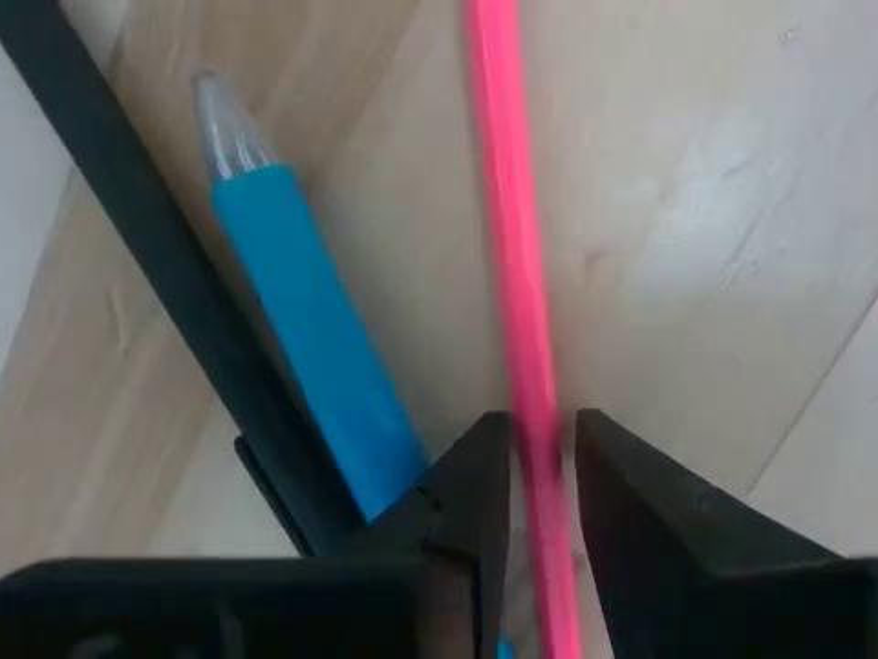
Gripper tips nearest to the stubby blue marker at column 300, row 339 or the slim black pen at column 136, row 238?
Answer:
The stubby blue marker
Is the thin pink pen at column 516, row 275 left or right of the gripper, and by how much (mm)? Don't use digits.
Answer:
Left by five millimetres
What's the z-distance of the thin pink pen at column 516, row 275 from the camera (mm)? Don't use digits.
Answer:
Ninety-four millimetres
